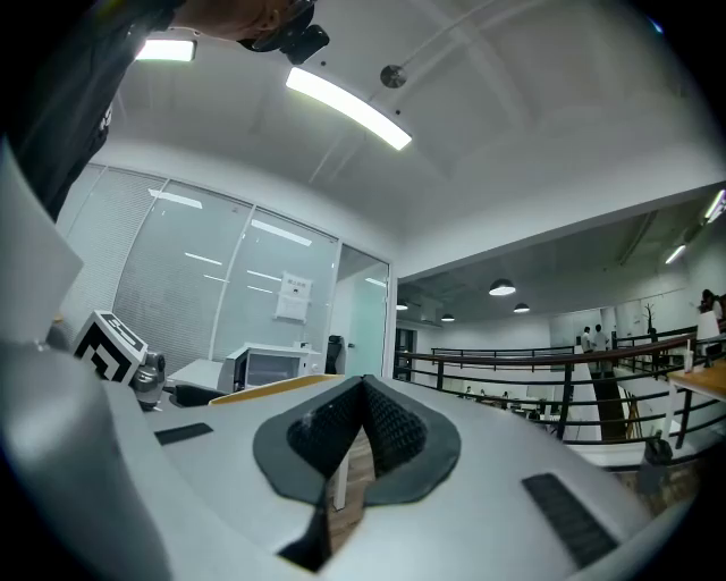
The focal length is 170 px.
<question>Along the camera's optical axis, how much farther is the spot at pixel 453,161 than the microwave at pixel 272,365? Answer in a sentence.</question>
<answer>It's 1.05 metres deeper.</answer>
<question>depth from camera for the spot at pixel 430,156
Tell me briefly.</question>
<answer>About 1.98 metres.</answer>
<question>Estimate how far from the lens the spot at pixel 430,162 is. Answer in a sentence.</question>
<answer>It's about 2.01 metres away.</answer>
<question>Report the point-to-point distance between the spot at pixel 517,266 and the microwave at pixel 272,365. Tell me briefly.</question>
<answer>approx 5.56 metres</answer>
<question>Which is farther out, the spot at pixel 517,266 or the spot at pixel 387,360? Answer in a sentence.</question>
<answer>That would be the spot at pixel 517,266.</answer>
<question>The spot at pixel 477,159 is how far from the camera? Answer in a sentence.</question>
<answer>It's roughly 1.79 metres from the lens.</answer>
